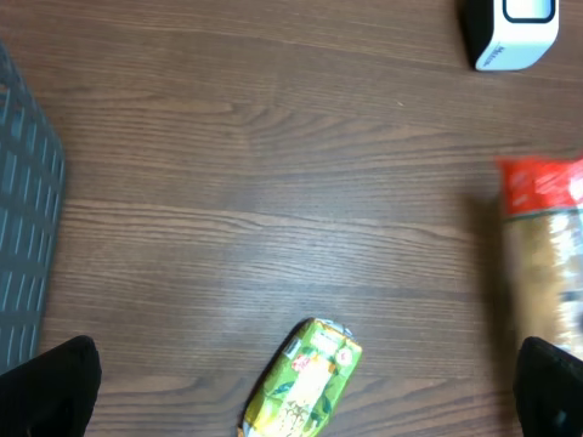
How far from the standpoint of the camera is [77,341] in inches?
3.59

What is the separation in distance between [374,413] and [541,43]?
1.505ft

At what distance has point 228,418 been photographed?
36.5cm

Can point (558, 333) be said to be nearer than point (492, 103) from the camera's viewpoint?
Yes

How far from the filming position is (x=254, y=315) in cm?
38.8

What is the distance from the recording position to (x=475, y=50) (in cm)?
48.4

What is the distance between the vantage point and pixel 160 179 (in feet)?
1.32

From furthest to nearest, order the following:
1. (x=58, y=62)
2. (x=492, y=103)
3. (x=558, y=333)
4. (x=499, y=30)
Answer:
(x=492, y=103), (x=499, y=30), (x=58, y=62), (x=558, y=333)

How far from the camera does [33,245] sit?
315 mm

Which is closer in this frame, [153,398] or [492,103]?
[153,398]

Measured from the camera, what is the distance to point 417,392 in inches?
15.58

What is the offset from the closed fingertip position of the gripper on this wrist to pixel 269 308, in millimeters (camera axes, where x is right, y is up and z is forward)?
(-23, -56, 297)

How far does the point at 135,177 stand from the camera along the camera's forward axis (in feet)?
1.31

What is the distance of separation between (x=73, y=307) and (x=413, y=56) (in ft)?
1.54

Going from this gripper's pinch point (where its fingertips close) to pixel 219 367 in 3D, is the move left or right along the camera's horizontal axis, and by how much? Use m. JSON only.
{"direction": "left", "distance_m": 0.069}

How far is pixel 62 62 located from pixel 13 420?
1.450 feet

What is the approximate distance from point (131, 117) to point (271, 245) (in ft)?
0.65

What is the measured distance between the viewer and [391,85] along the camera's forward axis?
474 mm

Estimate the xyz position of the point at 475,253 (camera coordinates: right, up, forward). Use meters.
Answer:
(0.208, -0.039, 0.441)

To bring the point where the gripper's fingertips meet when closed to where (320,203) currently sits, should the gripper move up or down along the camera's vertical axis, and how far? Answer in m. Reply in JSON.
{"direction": "up", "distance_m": 0.050}

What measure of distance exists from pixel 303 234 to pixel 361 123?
0.15m

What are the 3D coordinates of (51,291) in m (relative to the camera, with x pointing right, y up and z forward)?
(-0.221, -0.068, 0.365)

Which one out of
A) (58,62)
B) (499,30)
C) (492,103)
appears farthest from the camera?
(492,103)

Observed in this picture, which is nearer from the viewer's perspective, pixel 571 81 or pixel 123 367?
pixel 123 367

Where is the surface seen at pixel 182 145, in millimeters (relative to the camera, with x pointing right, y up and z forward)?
(-114, 77, 416)

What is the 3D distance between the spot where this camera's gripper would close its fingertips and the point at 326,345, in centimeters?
27.5

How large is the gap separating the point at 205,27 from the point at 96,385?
442 millimetres
